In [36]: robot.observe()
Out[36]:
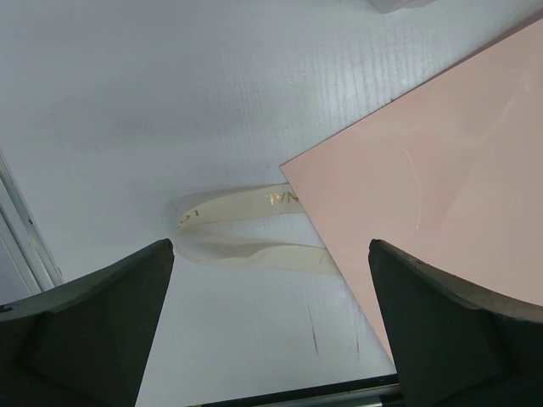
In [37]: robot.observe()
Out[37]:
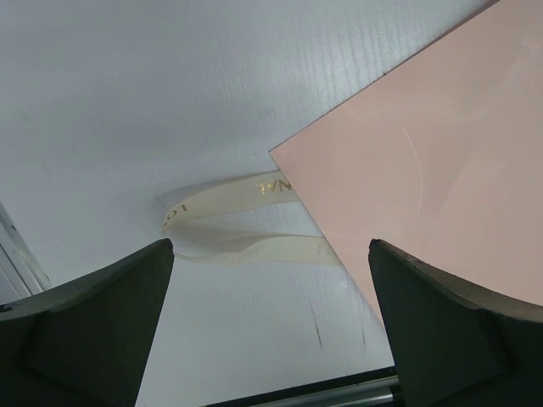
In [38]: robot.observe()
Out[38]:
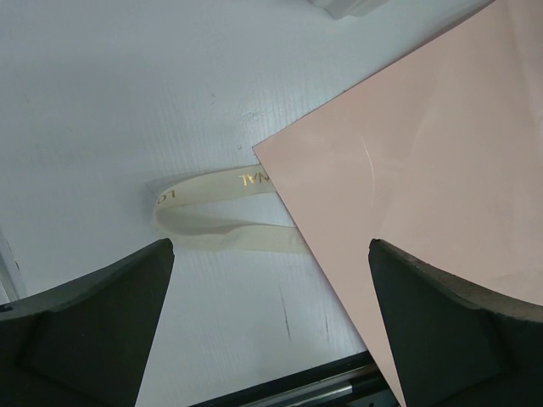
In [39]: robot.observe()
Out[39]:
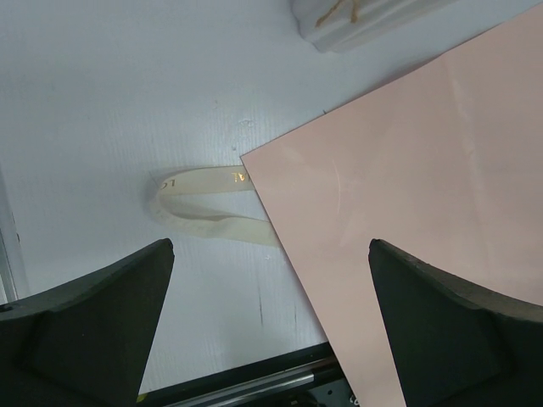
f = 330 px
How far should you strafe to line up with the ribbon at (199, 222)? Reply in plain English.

Centering the tool tip on the ribbon at (199, 222) calls for a sideways translation of 0.067 m to the left.

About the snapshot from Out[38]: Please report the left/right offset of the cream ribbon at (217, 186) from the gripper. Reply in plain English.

The lateral offset of the cream ribbon at (217, 186) from the gripper fingertips is 0.045 m to the left.

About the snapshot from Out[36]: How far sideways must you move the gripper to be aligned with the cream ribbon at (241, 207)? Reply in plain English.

The sideways correction needed to align the end effector with the cream ribbon at (241, 207) is 0.024 m to the left.

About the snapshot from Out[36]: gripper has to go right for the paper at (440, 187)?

Yep

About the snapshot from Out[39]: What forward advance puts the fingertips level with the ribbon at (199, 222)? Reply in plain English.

Along the tool axis, the ribbon at (199, 222) sits beyond the tool tip by 0.108 m.

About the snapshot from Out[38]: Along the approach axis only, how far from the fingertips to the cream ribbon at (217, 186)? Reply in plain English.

The forward offset of the cream ribbon at (217, 186) from the gripper's fingertips along the tool axis is 0.108 m.

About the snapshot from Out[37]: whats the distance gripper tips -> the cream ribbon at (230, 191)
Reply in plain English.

Measured at the fingertips, my distance to the cream ribbon at (230, 191) is 0.107 m.

